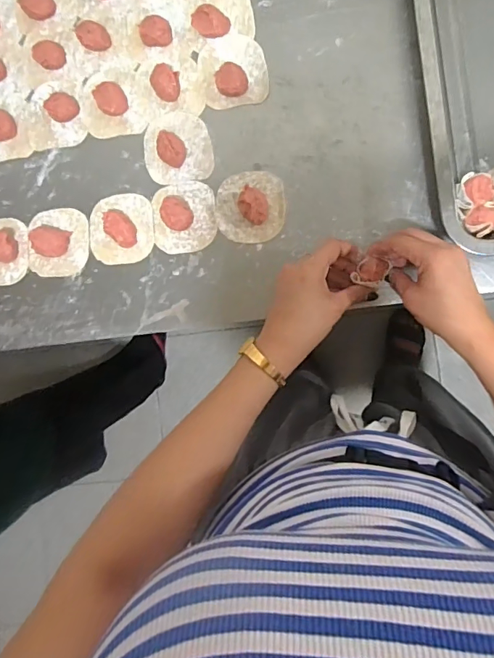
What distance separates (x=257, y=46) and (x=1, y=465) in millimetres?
718

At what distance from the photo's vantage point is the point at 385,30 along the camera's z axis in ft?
1.440

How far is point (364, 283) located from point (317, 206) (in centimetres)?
10.1

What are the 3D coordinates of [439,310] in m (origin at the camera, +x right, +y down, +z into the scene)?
(0.164, -0.018, 0.380)

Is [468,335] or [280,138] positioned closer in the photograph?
[468,335]

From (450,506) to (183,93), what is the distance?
0.468 meters

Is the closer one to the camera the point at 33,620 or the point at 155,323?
the point at 33,620

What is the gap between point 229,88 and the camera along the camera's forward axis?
461 mm

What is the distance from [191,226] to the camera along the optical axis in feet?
1.658

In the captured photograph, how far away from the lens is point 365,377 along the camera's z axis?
1368 mm

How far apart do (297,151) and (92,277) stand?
10.75 inches

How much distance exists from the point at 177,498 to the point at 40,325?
30.2cm

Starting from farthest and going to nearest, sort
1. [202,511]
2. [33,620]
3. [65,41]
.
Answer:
[65,41] → [202,511] → [33,620]

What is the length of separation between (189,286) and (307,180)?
0.576 feet

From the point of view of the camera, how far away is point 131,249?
0.522 meters

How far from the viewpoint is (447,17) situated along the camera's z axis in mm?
427

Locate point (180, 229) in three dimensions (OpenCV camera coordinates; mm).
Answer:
(-71, -113, 495)

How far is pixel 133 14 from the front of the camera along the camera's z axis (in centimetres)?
49.3

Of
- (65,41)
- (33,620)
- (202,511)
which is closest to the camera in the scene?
(33,620)

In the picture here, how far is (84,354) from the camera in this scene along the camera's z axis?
54.09 inches

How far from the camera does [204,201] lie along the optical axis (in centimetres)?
50.0

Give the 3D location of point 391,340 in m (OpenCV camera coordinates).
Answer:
(0.394, 0.020, 1.238)
